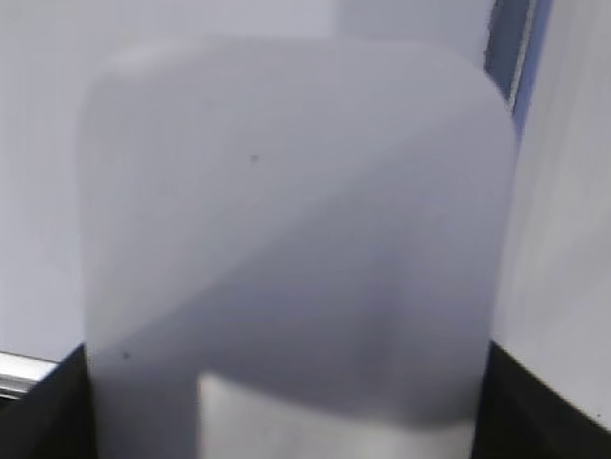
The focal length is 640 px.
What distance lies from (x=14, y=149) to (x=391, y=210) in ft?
0.708

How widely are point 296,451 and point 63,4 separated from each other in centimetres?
21.0

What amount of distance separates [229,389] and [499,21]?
187mm

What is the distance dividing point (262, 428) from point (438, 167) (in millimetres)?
49

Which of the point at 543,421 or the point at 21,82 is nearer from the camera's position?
the point at 543,421

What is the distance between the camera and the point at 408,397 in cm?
10.1

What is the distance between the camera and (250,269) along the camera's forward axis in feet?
0.312

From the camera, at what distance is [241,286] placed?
96 millimetres

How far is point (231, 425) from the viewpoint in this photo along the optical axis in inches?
3.99

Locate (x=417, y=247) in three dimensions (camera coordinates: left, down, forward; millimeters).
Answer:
(-17, 3, 95)

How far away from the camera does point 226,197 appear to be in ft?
0.304

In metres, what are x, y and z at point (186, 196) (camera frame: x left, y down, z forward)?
(0.017, -0.005, 0.092)

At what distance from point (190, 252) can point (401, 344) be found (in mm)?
35

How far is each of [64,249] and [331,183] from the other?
20.8 cm

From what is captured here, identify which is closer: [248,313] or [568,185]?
[248,313]

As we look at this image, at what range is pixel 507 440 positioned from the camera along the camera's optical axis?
0.093 metres

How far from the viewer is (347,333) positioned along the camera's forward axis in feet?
0.321

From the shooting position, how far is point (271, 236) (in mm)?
94

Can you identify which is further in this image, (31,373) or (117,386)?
(31,373)

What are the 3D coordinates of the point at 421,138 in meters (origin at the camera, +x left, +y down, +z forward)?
(-0.017, -0.013, 0.092)

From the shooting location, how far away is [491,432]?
98 mm
